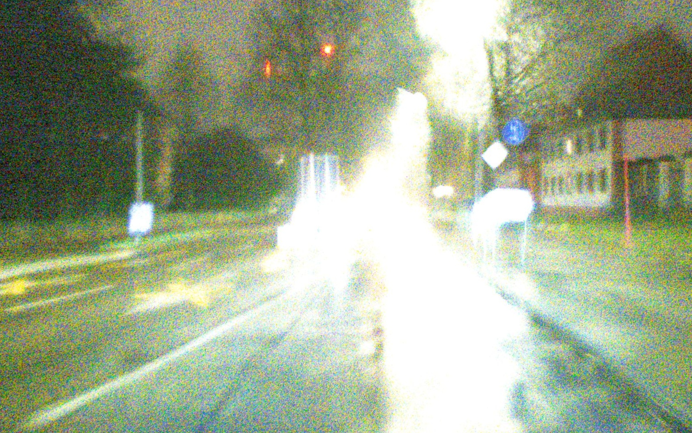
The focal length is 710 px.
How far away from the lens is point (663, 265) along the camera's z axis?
15677 millimetres

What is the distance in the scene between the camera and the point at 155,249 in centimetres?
2244

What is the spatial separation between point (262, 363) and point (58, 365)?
74.7 inches

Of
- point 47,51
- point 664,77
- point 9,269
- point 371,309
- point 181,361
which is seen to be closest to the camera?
point 181,361

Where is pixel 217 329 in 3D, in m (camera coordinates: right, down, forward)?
(-1.55, 1.30, 8.75)

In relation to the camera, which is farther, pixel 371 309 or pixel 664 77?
pixel 664 77

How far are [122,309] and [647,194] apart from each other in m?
38.6

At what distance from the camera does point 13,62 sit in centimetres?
2982

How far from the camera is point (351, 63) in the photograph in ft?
139

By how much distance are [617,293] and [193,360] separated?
7.54m

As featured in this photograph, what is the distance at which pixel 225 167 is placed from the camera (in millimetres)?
56956

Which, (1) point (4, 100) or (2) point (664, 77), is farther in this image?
(2) point (664, 77)

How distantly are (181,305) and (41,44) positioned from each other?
75.3 ft

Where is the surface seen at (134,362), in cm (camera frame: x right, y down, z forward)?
(-209, 136, 717)

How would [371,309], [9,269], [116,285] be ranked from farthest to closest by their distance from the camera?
[9,269] → [116,285] → [371,309]

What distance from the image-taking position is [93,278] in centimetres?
1428

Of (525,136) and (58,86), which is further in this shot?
(58,86)

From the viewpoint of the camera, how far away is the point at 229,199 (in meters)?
56.8

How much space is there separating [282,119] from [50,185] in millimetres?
15186

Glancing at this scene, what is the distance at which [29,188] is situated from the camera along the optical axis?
2736cm

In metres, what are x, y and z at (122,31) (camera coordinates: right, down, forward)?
(-9.93, -7.86, 32.06)

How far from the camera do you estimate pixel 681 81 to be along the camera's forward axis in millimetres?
48681

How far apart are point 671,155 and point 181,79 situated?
35730 millimetres
